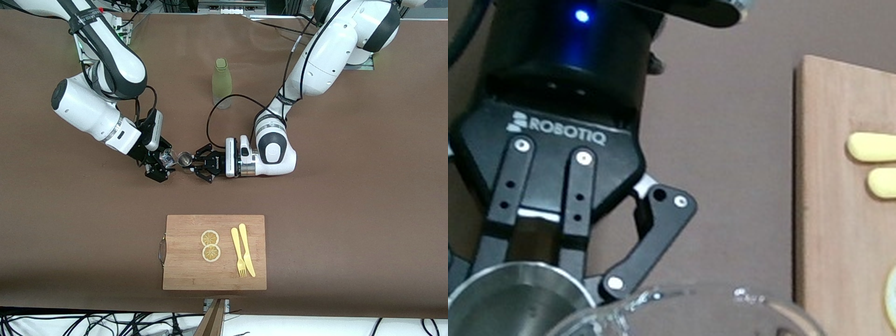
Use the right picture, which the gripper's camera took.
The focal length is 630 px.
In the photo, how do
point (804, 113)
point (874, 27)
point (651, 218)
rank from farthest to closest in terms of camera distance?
point (874, 27), point (804, 113), point (651, 218)

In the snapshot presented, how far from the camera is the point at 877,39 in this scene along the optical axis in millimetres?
499

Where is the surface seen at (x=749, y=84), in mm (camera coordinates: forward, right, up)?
(452, 57, 61)

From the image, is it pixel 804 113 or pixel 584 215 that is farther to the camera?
pixel 804 113

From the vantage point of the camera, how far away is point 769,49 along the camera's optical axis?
1.543 ft

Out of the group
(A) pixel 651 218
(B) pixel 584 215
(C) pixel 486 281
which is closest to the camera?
(C) pixel 486 281

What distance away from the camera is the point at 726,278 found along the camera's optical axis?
383 millimetres

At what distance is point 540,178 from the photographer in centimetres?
24.2

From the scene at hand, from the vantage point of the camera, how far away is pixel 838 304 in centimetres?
37.1

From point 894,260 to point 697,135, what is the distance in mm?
155

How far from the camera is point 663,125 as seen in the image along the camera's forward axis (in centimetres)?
42.3

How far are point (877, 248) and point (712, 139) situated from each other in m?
0.131

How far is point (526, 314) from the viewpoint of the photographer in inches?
8.38

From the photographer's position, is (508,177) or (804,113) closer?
(508,177)

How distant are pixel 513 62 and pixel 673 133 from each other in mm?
187

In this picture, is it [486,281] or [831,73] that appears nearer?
[486,281]

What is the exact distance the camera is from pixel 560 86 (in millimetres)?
248

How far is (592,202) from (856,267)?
0.682 ft

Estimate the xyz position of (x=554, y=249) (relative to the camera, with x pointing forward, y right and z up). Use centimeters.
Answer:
(23.2, -4.2, -2.9)

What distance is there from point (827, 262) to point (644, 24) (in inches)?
7.72

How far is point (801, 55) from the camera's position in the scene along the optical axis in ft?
1.554

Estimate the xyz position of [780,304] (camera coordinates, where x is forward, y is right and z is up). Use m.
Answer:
(0.151, 0.027, -0.033)
